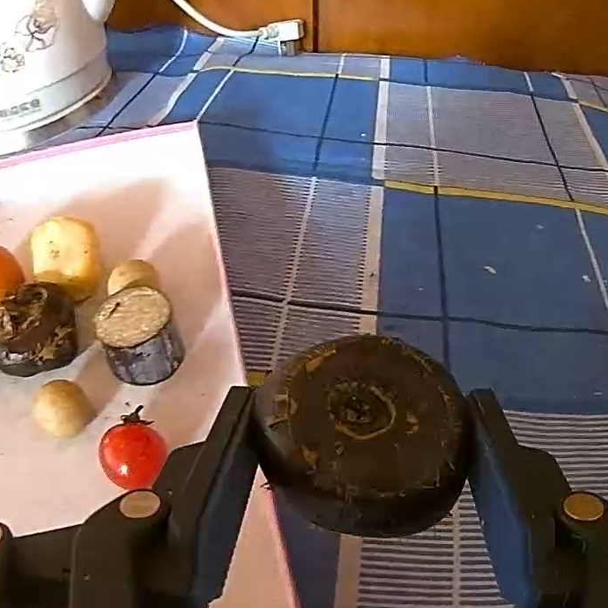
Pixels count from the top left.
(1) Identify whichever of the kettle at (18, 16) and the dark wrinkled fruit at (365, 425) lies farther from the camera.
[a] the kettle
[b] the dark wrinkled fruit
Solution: a
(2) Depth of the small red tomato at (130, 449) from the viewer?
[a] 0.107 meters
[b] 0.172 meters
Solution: b
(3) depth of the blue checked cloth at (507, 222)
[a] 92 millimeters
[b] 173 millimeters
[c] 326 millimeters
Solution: c
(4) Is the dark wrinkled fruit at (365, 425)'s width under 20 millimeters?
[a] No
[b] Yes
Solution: a
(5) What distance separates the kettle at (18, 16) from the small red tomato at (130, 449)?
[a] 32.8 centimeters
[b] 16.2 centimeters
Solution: a
